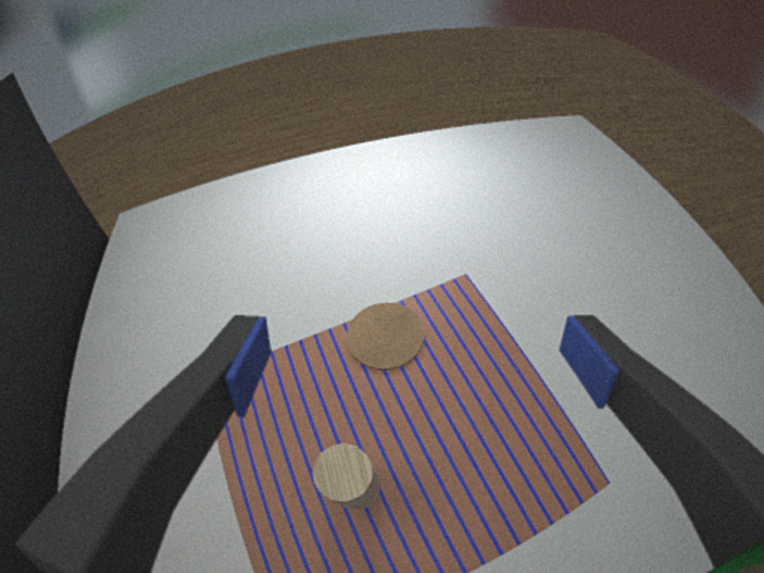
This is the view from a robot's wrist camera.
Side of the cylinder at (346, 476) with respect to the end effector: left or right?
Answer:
left
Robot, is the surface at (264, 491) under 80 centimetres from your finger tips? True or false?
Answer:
true
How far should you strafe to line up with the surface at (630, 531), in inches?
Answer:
10.0 inches right
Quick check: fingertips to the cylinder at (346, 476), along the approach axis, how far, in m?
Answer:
around 0.114 metres
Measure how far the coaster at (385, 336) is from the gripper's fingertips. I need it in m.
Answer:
around 0.363 metres
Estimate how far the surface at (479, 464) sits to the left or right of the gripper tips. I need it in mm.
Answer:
93 millimetres right
